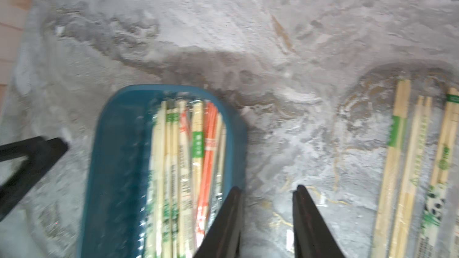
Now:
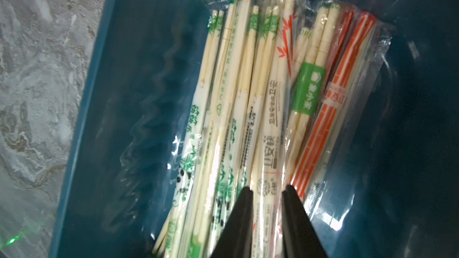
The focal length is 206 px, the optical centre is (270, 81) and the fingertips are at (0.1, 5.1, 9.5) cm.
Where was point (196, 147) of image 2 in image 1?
[152, 194]
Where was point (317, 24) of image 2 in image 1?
[195, 111]
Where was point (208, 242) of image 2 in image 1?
[164, 251]
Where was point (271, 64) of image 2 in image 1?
[178, 136]
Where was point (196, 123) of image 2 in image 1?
[151, 180]
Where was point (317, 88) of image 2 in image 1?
[201, 142]
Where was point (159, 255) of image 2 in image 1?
out of view
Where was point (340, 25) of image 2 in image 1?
[205, 109]
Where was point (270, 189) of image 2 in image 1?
[188, 205]
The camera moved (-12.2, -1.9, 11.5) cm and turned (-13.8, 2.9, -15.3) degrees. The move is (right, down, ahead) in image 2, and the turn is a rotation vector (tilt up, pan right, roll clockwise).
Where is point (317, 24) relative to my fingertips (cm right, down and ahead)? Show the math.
Same point in image 1: (195, 111)
Lens distortion: small
With the camera's turn undone = (195, 111) rotated by (13.8, -2.9, 15.3) degrees = (184, 39)
Parallax in x = 184 − 317 = -133 px
Pixels from centre = 184 − 270 = -86 px
Depth = (focal length × move right − pixels from centre × move ahead) / parallax = (206 × (-12.2) − (-86) × 11.5) / (-133) = (-2513.2 − (-989)) / (-133) = -1524.2 / (-133) = 11.5 cm
Right of the camera ≈ 2.6 cm
Down from the camera ≈ -2.9 cm
From the fingertips = (right, down, depth) − fingertips = (2.6, -2.9, 11.5) − (0.1, 5.1, 9.5) = (2.5, -8.0, 2.0) cm
Is that point where the fingertips would close? no
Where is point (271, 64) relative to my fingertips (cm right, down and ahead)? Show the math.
Same point in image 1: (178, 136)
Lens distortion: small
With the camera's turn undone = (178, 136) rotated by (13.8, -2.9, 15.3) degrees = (162, 59)
Parallax in x = 162 − 271 = -109 px
Pixels from centre = 162 − 270 = -108 px
Depth = (focal length × move right − pixels from centre × move ahead) / parallax = (206 × (-12.2) − (-108) × 11.5) / (-109) = (-2513.2 − (-1242)) / (-109) = -1271.2 / (-109) = 11.7 cm
Right of the camera = (x − centre x) × depth / focal length = (271 − 270) × 11.7 / 206 = 0.1 cm
Down from the camera = (y − centre y) × depth / focal length = (64 − 81) × 11.7 / 206 = -1.0 cm
From the fingertips = (right, down, depth) − fingertips = (0.1, -1.0, 11.7) − (0.1, 5.1, 9.5) = (0.0, -6.1, 2.2) cm
Is that point where the fingertips would close? no
